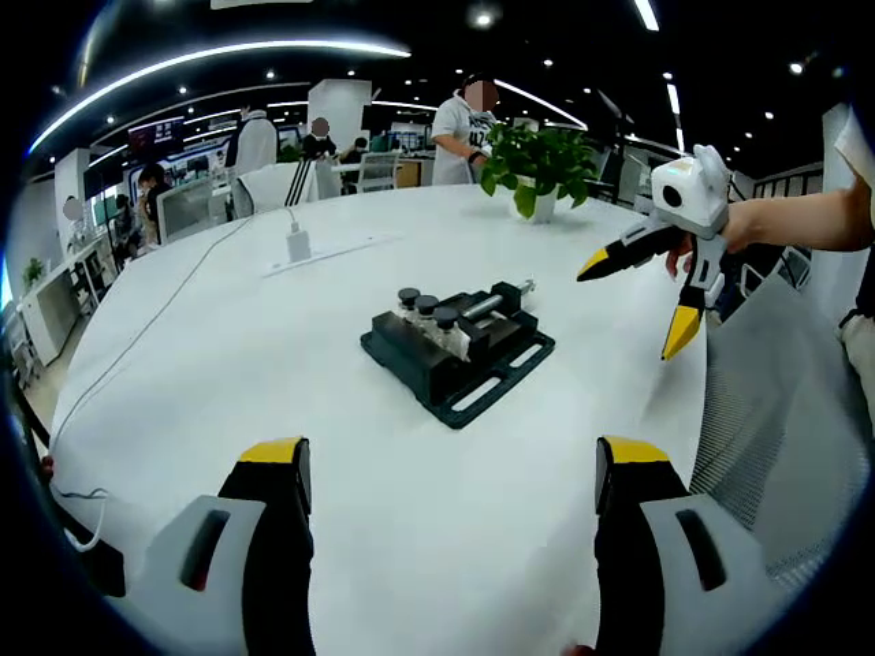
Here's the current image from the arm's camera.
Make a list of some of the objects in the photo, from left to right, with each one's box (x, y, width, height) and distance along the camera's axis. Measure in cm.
- green potted plant: [278, 144, 24, 19]; 231.0 cm
- white power adapter: [287, 210, 25, 54]; 42.9 cm
- gray mesh chair: [354, 153, 45, 40]; 282.3 cm
- green potted plant: [481, 123, 115, 100]; 65.0 cm

